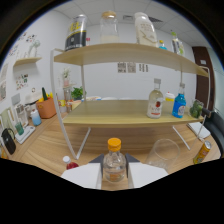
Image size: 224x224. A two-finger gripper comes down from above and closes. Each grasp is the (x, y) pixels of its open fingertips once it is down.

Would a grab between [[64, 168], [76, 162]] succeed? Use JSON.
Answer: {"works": true}

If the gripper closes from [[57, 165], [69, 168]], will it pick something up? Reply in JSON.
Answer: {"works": false, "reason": "finger_hits_object"}

